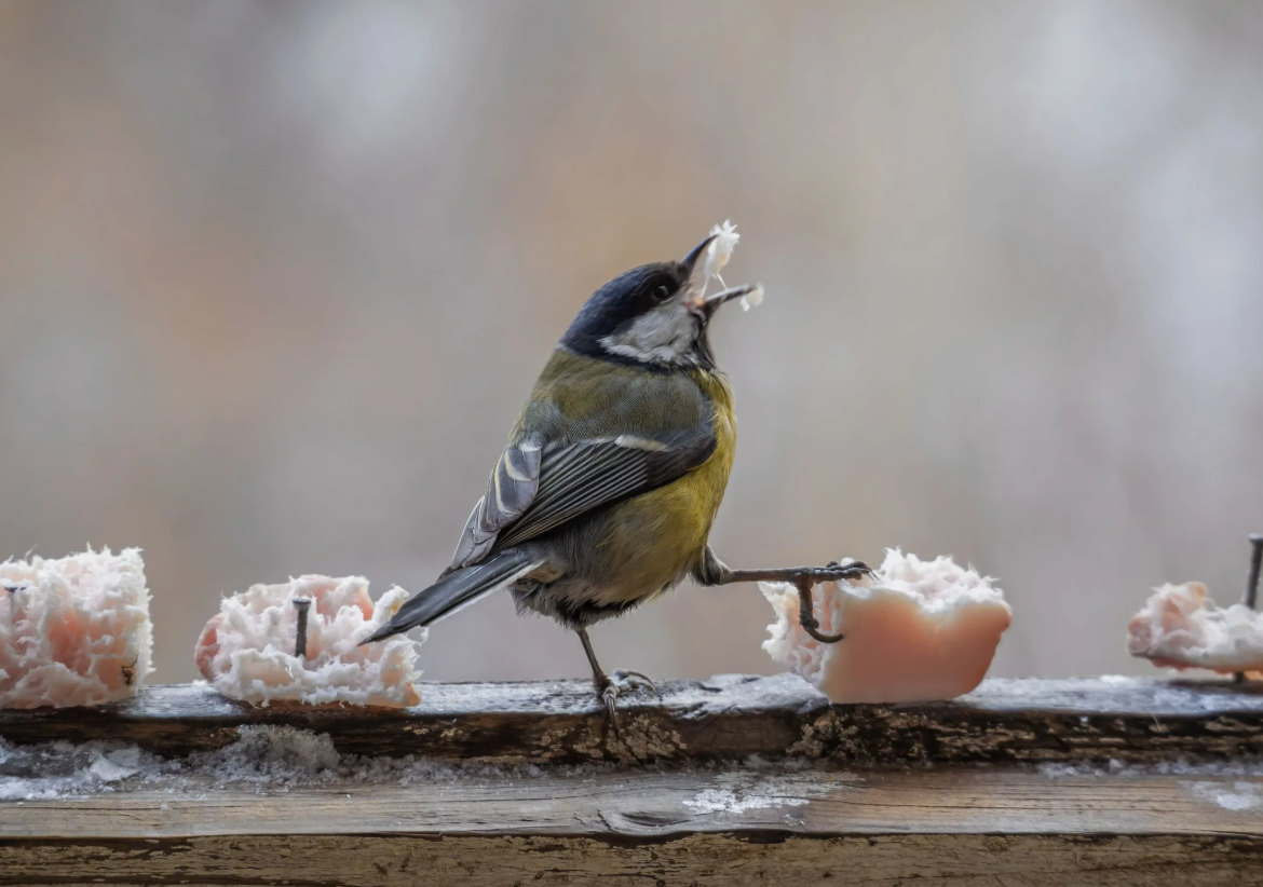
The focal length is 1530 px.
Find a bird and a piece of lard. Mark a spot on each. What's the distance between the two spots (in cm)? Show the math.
Bird: at (613, 471), depth ≈ 37.5 cm
Piece of lard: at (893, 632), depth ≈ 36.2 cm
Difference in the image plane ≈ 7.7 cm
Depth difference = 37.5 − 36.2 = 1.3 cm
Straight-line distance = √(difference in the image plane² + depth difference²) = √(7.7² + 1.3²) = 7.8 cm
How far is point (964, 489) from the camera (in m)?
0.477
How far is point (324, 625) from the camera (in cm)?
36.6
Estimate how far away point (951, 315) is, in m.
0.485
